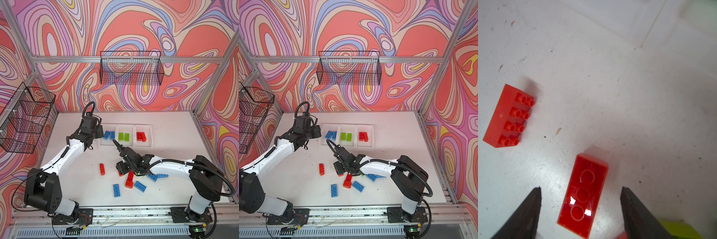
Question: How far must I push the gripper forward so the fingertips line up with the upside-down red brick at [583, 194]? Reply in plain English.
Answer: About 2.1 cm along the axis.

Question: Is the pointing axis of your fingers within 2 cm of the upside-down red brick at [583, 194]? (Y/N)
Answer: N

